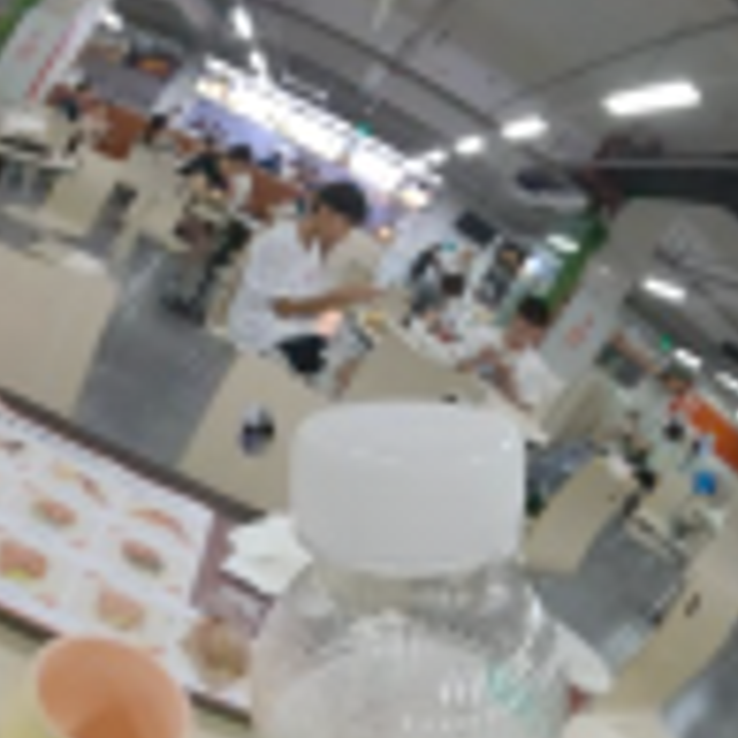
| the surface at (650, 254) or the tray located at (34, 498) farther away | The surface at (650, 254). |
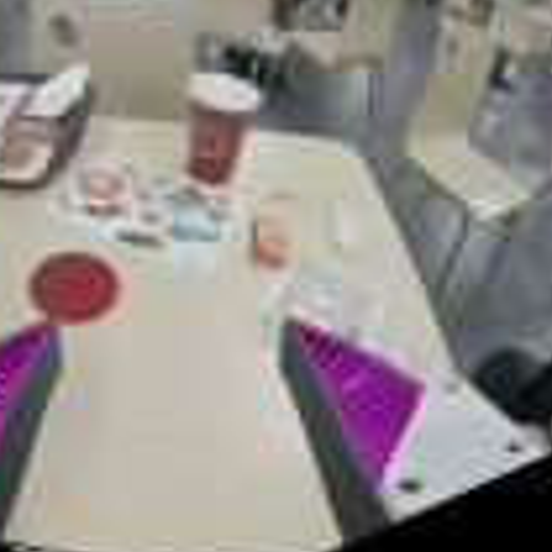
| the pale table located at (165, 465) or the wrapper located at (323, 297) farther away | The wrapper. |
